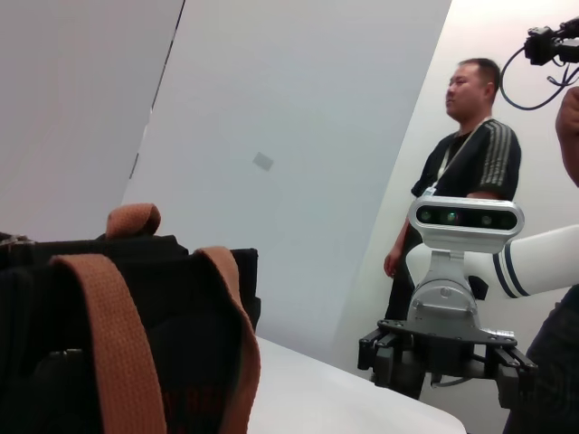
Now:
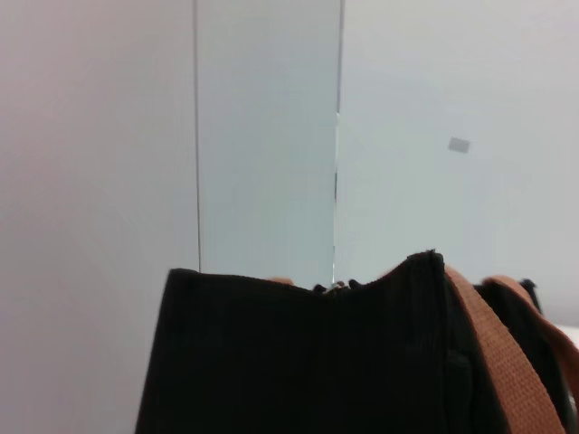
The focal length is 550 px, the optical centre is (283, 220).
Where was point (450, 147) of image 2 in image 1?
[255, 162]
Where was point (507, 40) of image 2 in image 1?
[328, 78]
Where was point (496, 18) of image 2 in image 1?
[324, 55]
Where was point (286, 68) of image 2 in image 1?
[107, 17]
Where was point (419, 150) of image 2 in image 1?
[226, 155]
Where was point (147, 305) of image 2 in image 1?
out of view
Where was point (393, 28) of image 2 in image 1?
[232, 30]
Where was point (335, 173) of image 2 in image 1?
[137, 154]
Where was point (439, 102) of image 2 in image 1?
[256, 115]
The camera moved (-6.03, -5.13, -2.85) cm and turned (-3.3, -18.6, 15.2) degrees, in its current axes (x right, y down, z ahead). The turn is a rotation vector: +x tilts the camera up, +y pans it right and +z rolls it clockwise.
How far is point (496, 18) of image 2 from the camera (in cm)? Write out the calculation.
In image 1: (324, 55)
Lens distortion: small
Without the rotation = (324, 55) rotated by (3.3, 18.6, -15.2) degrees = (460, -23)
Parallax in y = -23 - 18 = -41 px
Pixels from centre = -23 - 220 = -243 px
Depth = (focal length * move down - pixels from centre * move ahead) / parallax = (550 * (-5.13) - (-243) * (-2.85)) / (-41) = (-2821.5 - 692.55) / (-41) = -3514.05 / (-41) = 85.7 cm
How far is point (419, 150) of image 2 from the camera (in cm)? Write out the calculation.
In image 1: (226, 155)
Lens distortion: small
Without the rotation = (226, 155) rotated by (3.3, 18.6, -15.2) degrees = (385, 115)
Parallax in y = 115 - 150 = -35 px
Pixels from centre = 115 - 220 = -105 px
Depth = (focal length * move down - pixels from centre * move ahead) / parallax = (550 * (-5.13) - (-105) * (-2.85)) / (-35) = (-2821.5 - 299.25) / (-35) = -3120.75 / (-35) = 89.2 cm
